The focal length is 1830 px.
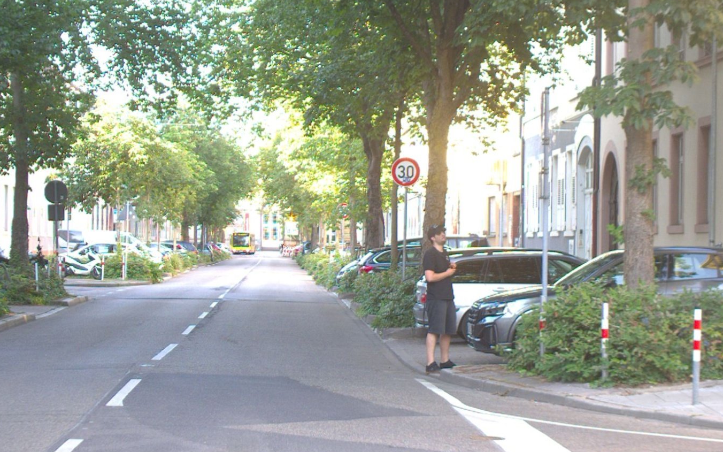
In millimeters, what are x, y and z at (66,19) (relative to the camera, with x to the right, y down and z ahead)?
(-5704, -3975, 35370)

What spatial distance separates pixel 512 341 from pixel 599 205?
1144 inches

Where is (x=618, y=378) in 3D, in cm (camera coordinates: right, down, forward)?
(275, 162, 1966)

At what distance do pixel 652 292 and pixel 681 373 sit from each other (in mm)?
1525

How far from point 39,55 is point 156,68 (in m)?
13.3

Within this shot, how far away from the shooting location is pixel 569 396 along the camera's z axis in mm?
19271

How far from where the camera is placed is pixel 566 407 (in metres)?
18.9

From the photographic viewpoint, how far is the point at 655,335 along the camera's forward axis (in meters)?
19.4

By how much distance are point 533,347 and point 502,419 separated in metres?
3.95

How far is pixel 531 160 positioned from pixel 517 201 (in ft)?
7.25

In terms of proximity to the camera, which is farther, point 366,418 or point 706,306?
point 706,306

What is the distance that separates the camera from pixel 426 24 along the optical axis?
3369cm

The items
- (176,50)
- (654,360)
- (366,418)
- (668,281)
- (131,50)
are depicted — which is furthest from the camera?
(131,50)

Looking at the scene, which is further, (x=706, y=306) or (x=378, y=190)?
(x=378, y=190)

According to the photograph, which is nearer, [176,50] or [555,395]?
[555,395]

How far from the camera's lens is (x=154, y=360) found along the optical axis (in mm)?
23820

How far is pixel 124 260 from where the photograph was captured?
228 ft

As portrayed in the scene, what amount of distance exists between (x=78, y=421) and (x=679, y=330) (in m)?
7.02

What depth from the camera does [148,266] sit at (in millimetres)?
69600

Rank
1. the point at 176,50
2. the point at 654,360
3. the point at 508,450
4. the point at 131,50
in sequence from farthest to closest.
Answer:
the point at 131,50
the point at 176,50
the point at 654,360
the point at 508,450

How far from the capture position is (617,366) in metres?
19.4

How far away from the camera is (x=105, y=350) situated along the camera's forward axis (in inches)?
1047

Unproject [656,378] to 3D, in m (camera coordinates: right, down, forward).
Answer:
(3.08, 1.59, 19.22)
